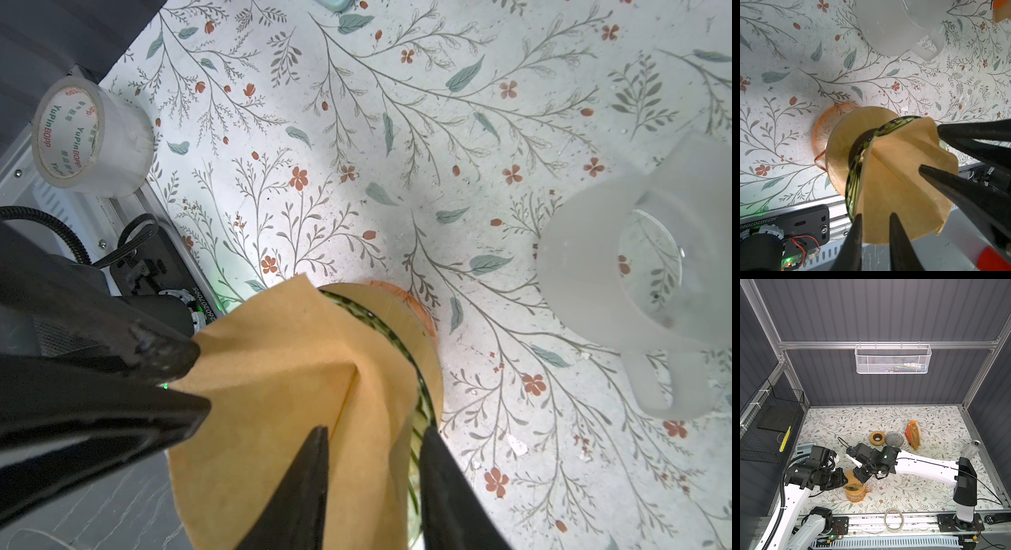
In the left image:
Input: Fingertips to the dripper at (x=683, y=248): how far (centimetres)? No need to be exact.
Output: 25 centimetres
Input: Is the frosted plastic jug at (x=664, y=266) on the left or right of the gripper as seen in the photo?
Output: right
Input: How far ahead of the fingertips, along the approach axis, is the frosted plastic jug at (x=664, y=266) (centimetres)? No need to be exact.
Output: 12 centimetres
